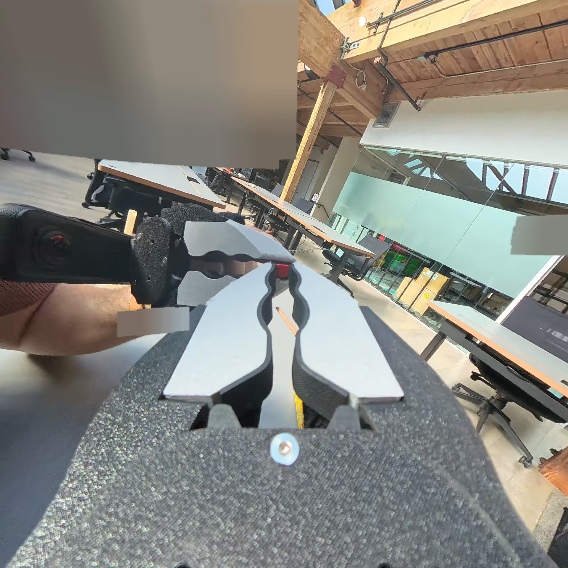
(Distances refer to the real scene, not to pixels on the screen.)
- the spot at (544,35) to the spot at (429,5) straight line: 4 ft
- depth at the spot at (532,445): 6 ft
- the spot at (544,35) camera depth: 8 ft
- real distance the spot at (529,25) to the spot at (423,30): 3 ft
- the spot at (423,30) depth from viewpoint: 9 ft
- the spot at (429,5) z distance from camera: 9 ft
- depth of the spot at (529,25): 8 ft
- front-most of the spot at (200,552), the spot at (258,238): the spot at (200,552)
